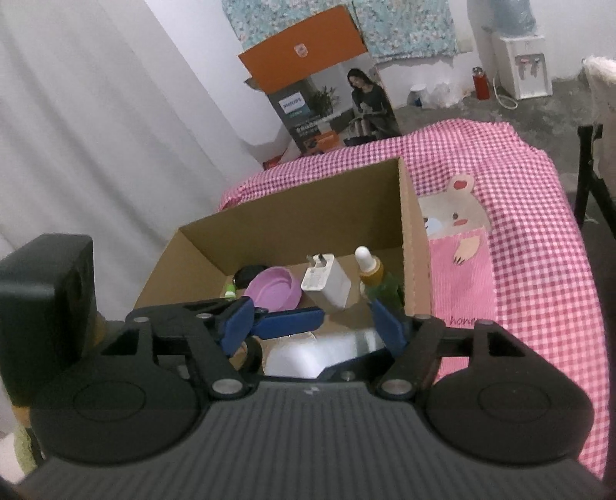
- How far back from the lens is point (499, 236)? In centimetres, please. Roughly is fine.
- 26 cm.
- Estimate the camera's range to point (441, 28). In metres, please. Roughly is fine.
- 1.18 m.
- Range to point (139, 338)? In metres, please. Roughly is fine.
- 0.07 m.
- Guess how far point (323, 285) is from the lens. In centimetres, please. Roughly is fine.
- 27 cm.
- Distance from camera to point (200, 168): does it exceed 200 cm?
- No.
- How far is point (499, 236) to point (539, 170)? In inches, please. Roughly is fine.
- 5 in.
